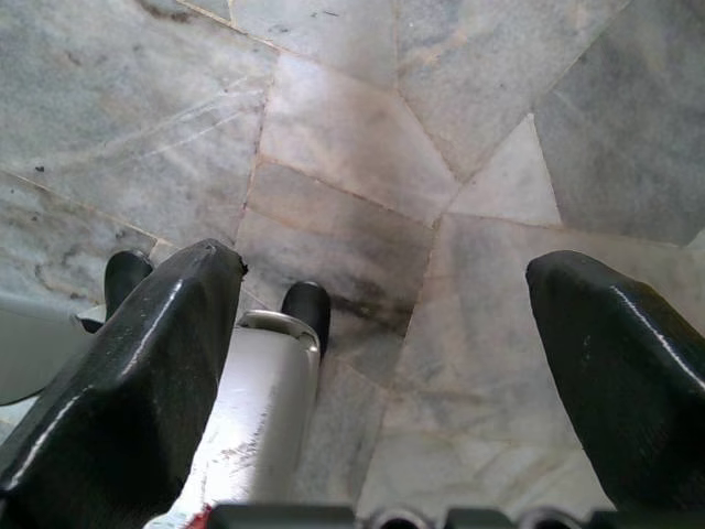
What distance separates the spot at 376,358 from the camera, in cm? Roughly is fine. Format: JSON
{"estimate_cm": 66}

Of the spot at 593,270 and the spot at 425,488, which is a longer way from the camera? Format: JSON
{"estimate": "spot at 425,488"}

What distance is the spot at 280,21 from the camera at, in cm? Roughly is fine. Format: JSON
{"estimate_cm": 64}

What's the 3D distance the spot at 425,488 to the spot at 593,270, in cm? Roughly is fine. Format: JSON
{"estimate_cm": 69}

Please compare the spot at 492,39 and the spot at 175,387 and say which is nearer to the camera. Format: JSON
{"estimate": "spot at 175,387"}

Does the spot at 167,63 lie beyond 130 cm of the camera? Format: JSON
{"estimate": false}

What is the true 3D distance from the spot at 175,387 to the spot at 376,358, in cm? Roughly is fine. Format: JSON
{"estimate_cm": 61}

